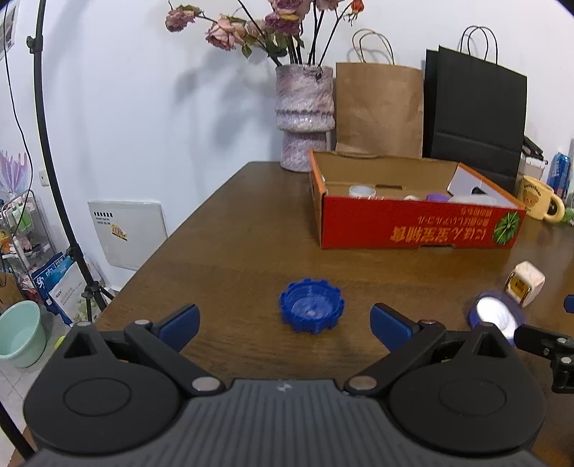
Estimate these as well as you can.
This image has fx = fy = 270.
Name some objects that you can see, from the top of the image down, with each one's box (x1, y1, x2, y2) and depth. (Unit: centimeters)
1. pink dried flower: [265, 11, 300, 35], 34.9 cm
2. pink dried flower: [206, 15, 245, 51], 36.0 cm
3. pink dried flower: [245, 19, 265, 39], 47.2 cm
4. brown paper bag: [336, 29, 423, 158], 51.7 cm
5. black paper bag: [423, 47, 527, 193], 42.1 cm
6. pink marbled vase: [276, 65, 335, 172], 49.5 cm
7. red cardboard box: [309, 151, 526, 249], 29.9 cm
8. blue plastic gear: [279, 278, 344, 334], 22.7 cm
9. blue and white tape roll: [468, 291, 526, 345], 19.3 cm

